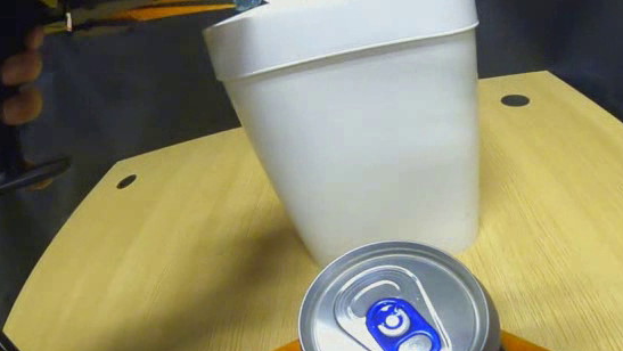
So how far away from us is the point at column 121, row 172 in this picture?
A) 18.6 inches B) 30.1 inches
B
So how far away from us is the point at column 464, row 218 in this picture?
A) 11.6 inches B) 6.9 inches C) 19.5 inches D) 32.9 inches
A
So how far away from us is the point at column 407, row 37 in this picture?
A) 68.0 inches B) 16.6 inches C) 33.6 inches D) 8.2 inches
D
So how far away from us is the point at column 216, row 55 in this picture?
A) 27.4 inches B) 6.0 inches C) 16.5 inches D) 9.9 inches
D
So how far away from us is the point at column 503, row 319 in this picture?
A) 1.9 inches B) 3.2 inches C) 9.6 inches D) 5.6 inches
C
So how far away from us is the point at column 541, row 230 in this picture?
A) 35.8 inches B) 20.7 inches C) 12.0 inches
C
